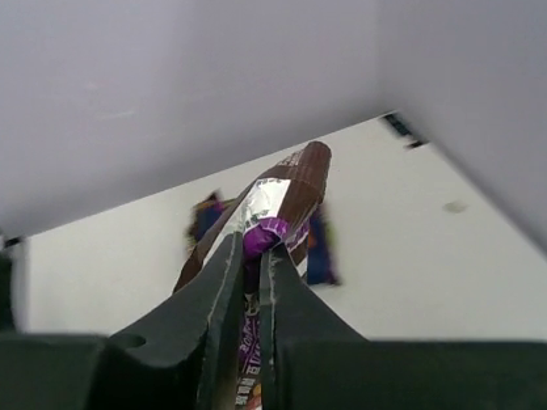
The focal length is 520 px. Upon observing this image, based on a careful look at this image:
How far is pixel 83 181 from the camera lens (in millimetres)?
896

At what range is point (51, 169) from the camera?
2.826 ft

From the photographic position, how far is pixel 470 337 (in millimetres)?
625

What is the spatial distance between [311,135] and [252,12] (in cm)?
28.2

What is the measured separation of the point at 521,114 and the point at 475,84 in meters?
0.090

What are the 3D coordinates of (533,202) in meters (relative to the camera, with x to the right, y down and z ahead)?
(0.357, -0.004, 0.700)

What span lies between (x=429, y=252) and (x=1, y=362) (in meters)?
0.733

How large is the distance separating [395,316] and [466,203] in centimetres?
23.3

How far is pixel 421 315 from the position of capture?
2.154ft

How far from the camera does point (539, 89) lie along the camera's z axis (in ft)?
1.997

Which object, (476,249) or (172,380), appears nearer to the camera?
(172,380)

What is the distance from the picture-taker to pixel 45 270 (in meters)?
0.811

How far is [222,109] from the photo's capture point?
0.897 meters

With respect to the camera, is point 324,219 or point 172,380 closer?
point 172,380

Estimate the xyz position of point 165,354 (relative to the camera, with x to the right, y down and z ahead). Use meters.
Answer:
(-0.014, 0.019, 0.067)

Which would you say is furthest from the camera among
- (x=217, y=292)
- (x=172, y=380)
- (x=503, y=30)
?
(x=503, y=30)

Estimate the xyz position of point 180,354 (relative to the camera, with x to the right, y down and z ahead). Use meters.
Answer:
(-0.012, 0.020, 0.068)

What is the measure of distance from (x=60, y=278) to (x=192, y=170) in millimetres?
299

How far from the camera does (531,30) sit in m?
0.585

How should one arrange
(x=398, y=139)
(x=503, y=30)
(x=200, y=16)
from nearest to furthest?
(x=503, y=30), (x=200, y=16), (x=398, y=139)

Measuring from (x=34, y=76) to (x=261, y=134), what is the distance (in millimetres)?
395

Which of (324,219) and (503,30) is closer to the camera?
(503,30)

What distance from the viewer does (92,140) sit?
2.798 feet
